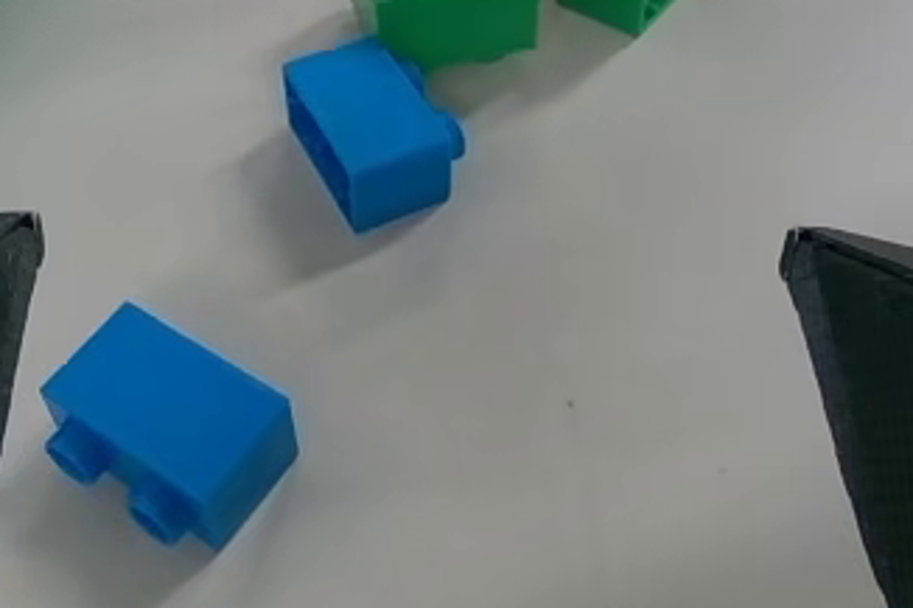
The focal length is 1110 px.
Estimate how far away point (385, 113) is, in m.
0.198
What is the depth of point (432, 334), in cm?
18.4
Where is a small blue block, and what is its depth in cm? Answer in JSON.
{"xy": [382, 149], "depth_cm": 19.2}
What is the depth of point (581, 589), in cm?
15.1
